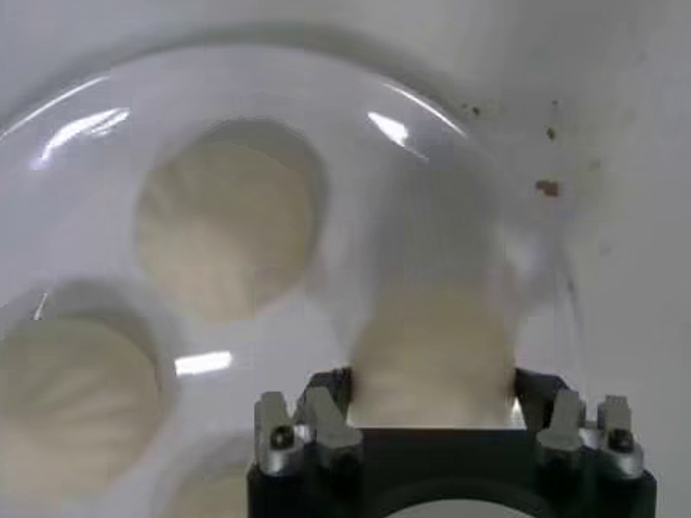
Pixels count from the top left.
**What depth does the camera see the surface at (418, 481) at?
1: 0.142 m
2: 0.038 m
3: 0.073 m**
1

**i need the depth for the surface at (673, 401)
1: 0.292 m
2: 0.082 m
3: 0.155 m**
1

**Camera distance of the surface at (479, 80)?
1: 0.490 m
2: 0.284 m
3: 0.165 m
4: 0.844 m**
2

**closest to cam between the surface at (527, 166) and the surface at (621, 443)?
1: the surface at (621, 443)
2: the surface at (527, 166)**
1

**Please report the distance between the lens and the surface at (163, 454).
1: 0.278 m
2: 2.500 m
3: 1.202 m
4: 0.578 m**
1

